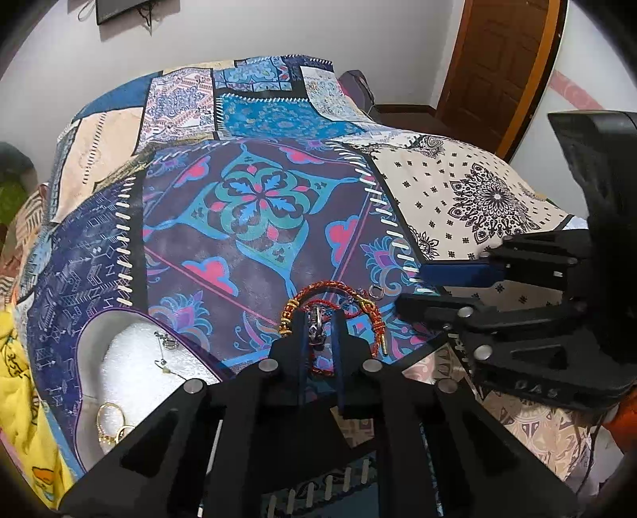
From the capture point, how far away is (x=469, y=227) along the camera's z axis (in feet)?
0.63

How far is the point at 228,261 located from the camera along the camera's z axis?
14.9 centimetres

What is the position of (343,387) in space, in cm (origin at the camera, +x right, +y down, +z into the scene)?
(0.8, 4.3, 7.2)

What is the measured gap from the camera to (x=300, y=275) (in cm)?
15.4

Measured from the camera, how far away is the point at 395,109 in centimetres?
163.9

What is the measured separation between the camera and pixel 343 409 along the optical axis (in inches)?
2.58

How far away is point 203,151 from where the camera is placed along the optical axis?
19.1 centimetres

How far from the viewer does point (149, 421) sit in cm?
4.5

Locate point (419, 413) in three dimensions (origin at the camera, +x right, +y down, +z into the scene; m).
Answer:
(0.032, 0.050, 0.062)

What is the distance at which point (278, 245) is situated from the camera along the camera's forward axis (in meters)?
0.16

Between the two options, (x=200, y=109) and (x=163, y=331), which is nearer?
(x=163, y=331)

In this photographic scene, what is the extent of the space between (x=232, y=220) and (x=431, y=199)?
0.570 ft

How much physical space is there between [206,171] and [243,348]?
0.450 ft

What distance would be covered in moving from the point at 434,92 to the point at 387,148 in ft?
6.90

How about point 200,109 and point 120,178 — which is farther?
point 200,109

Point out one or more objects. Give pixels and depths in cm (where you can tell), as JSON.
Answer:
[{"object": "white foam tray", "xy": [131, 358], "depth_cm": 8.9}, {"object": "patchwork bedspread", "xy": [259, 199], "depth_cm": 16.7}, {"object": "small silver ring", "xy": [375, 293]}, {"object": "wooden door", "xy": [497, 59]}]

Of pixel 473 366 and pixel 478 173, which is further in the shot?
pixel 478 173

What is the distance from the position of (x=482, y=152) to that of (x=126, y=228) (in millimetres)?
404
